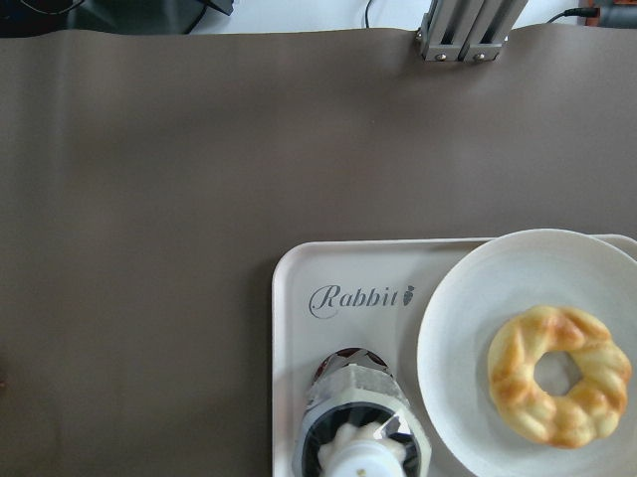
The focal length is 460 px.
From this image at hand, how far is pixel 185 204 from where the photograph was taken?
0.402 m

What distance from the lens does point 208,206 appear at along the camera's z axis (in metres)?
0.401

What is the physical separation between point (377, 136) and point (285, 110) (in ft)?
0.279

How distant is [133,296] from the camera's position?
1.294ft

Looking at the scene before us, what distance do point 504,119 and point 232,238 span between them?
255 mm

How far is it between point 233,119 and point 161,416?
0.261 m

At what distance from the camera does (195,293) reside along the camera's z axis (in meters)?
0.392

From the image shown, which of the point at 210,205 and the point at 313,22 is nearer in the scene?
the point at 210,205

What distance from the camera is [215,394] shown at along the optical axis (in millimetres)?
379

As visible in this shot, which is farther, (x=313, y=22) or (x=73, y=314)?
(x=313, y=22)

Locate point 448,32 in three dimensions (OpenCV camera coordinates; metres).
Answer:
(0.103, -0.164, 0.369)

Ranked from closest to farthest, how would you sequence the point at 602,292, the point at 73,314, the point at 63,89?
the point at 602,292, the point at 73,314, the point at 63,89

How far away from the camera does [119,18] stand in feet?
1.696

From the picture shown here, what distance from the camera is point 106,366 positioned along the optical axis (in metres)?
0.388

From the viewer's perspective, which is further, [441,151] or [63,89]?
[63,89]

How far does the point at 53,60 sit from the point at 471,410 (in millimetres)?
479

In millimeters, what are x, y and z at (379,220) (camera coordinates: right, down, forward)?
(51, -14, 390)

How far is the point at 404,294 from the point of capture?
0.379 meters

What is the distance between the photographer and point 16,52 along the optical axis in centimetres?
43.0

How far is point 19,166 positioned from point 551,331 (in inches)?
18.52

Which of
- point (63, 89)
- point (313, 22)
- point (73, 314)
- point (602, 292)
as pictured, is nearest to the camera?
point (602, 292)

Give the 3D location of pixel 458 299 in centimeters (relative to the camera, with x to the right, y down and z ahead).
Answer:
(11.0, 5.0, 36.7)

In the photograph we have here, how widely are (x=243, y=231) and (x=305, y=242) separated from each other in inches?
2.22
